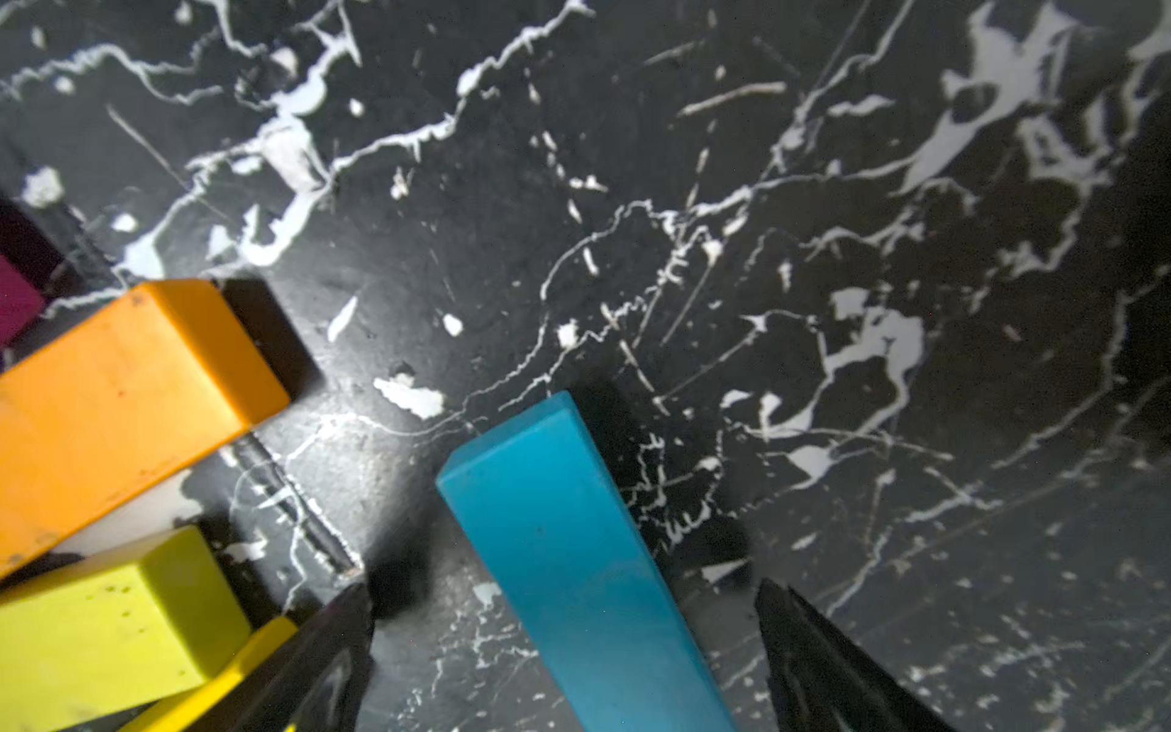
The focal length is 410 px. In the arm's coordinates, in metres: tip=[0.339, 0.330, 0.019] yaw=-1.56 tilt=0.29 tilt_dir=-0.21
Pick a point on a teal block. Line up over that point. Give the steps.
Teal block: at (569, 559)
Going straight down, the gripper lands at: (571, 604)
Error right in the image ~ -0.001 m
Error up in the image ~ 0.019 m
Image right, in the arm's axes = (cos(yaw), sin(yaw)) = (cos(-1.56), sin(-1.56)) = (0.011, -1.000)
Image up, in the arm's axes = (-sin(yaw), cos(yaw)) = (1.000, 0.011)
Move = error right * image right + error up * image up = -0.001 * (0.011, -1.000) + 0.019 * (1.000, 0.011) = (0.019, 0.001) m
New position = tip + move = (0.339, 0.330) + (0.019, 0.001) = (0.358, 0.331) m
Length of the move = sqrt(0.019**2 + 0.001**2) = 0.019 m
Lined up before moving (within 0.02 m)? 0.019 < 0.02, so yes
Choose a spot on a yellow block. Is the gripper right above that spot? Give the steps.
Yellow block: at (107, 626)
Going straight down, the gripper lands at: (571, 604)
Error right in the image ~ -0.094 m
Error up in the image ~ 0.004 m
Image right, in the arm's axes = (cos(yaw), sin(yaw)) = (cos(-1.56), sin(-1.56)) = (0.011, -1.000)
Image up, in the arm's axes = (-sin(yaw), cos(yaw)) = (1.000, 0.011)
Move = error right * image right + error up * image up = -0.094 * (0.011, -1.000) + 0.004 * (1.000, 0.011) = (0.003, 0.094) m
New position = tip + move = (0.339, 0.330) + (0.003, 0.094) = (0.342, 0.424) m
Length of the move = sqrt(0.003**2 + 0.094**2) = 0.094 m
Lined up (within 0.02 m)? 0.094 >= 0.02, so no
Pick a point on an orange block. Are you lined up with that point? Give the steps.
Orange block: at (125, 405)
Going straight down, the gripper lands at: (571, 604)
Error right in the image ~ -0.081 m
Error up in the image ~ 0.048 m
Image right, in the arm's axes = (cos(yaw), sin(yaw)) = (cos(-1.56), sin(-1.56)) = (0.011, -1.000)
Image up, in the arm's axes = (-sin(yaw), cos(yaw)) = (1.000, 0.011)
Move = error right * image right + error up * image up = -0.081 * (0.011, -1.000) + 0.048 * (1.000, 0.011) = (0.047, 0.082) m
New position = tip + move = (0.339, 0.330) + (0.047, 0.082) = (0.386, 0.412) m
Length of the move = sqrt(0.047**2 + 0.082**2) = 0.095 m
Lined up (within 0.02 m)? 0.095 >= 0.02, so no
